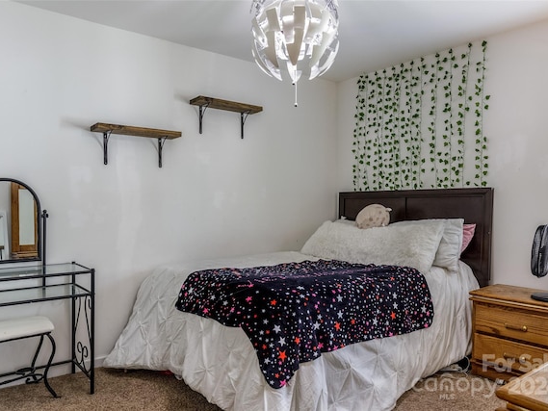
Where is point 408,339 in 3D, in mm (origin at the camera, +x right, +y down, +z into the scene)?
(766, 760, 2403)

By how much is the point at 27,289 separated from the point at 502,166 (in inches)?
130

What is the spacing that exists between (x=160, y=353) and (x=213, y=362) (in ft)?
2.14

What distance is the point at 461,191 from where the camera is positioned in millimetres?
3217

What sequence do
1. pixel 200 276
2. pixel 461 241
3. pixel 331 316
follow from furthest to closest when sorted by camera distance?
1. pixel 461 241
2. pixel 200 276
3. pixel 331 316

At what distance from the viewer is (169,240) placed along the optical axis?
3189 millimetres

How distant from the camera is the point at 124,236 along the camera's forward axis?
3.00m

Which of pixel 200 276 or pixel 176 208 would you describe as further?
pixel 176 208

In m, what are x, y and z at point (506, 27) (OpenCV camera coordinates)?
(1.61, -1.23, 2.93)

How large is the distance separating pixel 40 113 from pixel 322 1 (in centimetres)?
186

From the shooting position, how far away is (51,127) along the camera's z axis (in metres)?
2.72

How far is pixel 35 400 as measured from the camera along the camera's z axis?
2.40 m

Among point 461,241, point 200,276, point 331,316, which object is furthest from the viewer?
point 461,241

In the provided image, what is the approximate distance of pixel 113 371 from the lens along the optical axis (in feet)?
9.27

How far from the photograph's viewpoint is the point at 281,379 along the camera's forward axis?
1.77 meters

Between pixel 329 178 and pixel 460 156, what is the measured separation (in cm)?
128

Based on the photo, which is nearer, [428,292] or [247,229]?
[428,292]

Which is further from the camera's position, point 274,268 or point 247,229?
point 247,229

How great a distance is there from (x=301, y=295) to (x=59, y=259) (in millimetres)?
1701

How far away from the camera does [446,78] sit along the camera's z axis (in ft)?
11.0

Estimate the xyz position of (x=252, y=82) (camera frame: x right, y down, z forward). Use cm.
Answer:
(-18, -106, 365)

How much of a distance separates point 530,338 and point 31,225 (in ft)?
10.1

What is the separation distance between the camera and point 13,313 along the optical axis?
2602mm
